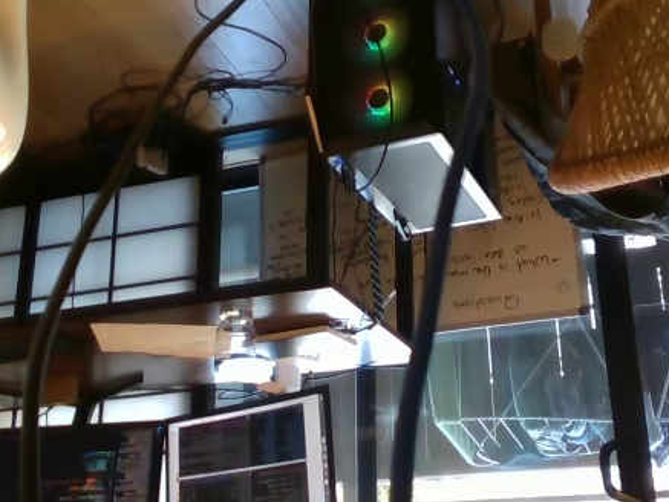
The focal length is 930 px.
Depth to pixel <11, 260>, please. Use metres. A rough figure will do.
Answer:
2.78
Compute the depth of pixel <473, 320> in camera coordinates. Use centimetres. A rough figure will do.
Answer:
238
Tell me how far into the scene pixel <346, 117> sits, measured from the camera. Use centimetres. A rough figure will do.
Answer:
173
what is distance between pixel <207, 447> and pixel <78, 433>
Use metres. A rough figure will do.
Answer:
0.38
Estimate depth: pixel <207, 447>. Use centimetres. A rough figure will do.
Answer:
221
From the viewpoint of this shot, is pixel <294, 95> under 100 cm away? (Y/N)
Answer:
N
